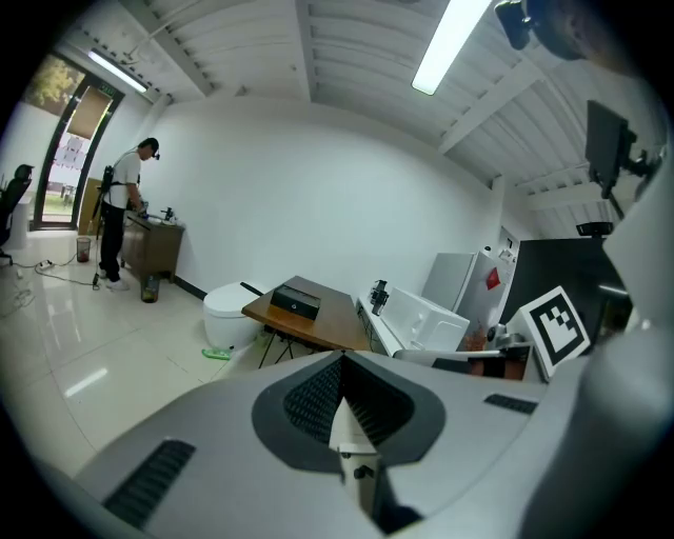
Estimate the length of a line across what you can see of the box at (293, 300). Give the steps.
Physical size ~ 23.3 cm
Opposite edges: (273, 293), (318, 310)
Apparent size = sqrt((318 - 273)**2 + (310 - 293)**2) = 48 px
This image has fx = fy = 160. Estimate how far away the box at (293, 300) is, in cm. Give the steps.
Depth = focal length * physical size / apparent size = 160 * 23.3 / 48 = 77.7 cm
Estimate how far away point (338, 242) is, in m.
1.521
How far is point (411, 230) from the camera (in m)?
1.525
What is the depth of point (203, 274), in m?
1.513
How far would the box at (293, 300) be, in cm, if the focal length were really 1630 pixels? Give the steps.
Depth = focal length * physical size / apparent size = 1630 * 23.3 / 48 = 791.2 cm
